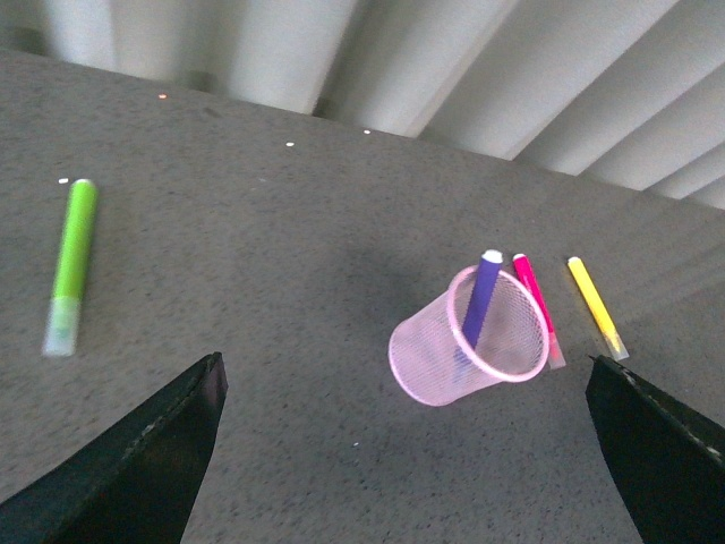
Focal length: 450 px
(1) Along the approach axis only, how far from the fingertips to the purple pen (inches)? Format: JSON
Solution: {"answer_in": 8.2}
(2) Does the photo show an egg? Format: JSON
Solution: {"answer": false}
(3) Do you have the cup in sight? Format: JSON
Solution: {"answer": true}
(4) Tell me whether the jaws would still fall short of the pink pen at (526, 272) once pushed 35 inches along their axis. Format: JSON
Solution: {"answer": false}
